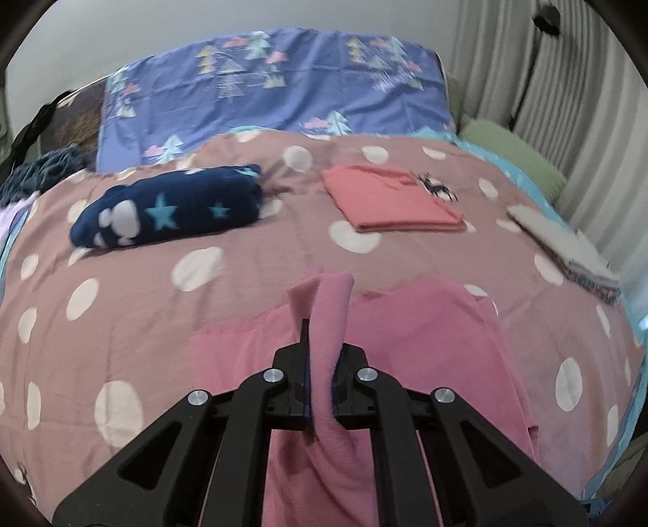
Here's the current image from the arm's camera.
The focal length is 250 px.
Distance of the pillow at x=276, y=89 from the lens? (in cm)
75cm
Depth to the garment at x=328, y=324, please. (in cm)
10cm
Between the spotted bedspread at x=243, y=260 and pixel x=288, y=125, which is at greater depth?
pixel x=288, y=125
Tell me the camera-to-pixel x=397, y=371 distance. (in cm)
20cm
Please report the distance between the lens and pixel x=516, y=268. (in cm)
28cm
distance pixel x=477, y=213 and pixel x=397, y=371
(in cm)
45cm
